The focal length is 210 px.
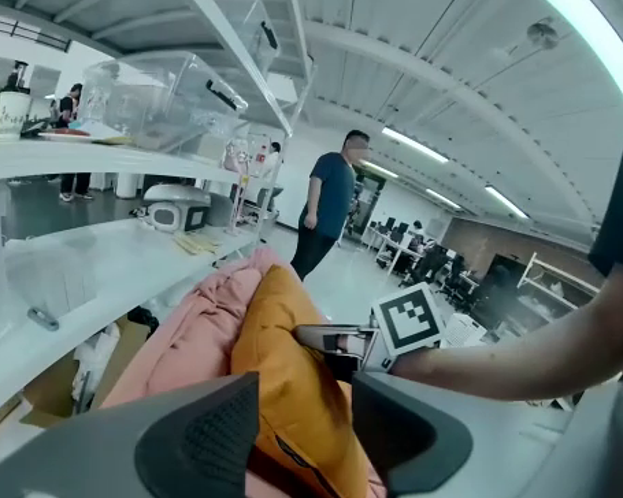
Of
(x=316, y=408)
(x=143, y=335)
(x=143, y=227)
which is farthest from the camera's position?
(x=143, y=227)

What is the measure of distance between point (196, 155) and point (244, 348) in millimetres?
711

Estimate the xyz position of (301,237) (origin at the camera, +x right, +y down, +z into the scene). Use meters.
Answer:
(-0.083, -0.104, 1.814)

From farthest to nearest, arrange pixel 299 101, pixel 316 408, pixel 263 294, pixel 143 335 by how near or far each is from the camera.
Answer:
1. pixel 299 101
2. pixel 143 335
3. pixel 263 294
4. pixel 316 408

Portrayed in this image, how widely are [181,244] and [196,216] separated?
27.3 cm

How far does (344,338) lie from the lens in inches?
8.98

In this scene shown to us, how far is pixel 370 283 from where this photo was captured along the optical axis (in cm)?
356.1

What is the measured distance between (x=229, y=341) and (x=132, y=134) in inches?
24.14

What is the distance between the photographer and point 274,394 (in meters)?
0.17

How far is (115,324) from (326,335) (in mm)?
738

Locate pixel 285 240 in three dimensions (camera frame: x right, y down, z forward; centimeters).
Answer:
(-53.2, -18.9, 423.2)

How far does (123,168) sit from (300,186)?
4.80 m

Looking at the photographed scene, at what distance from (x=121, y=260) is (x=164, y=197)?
20.03 inches

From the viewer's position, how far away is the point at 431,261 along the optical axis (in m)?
3.89

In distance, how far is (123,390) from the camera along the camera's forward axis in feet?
0.39

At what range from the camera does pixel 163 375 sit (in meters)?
0.16

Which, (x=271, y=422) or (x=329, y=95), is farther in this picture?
(x=329, y=95)

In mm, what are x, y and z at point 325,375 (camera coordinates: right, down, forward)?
(19, 161, 234)

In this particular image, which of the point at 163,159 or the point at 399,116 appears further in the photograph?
the point at 399,116

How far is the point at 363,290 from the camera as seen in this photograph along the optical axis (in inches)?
123.79

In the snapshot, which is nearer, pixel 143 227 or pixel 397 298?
pixel 397 298

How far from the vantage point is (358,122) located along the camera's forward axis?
3.96 m

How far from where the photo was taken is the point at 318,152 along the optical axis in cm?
474.9
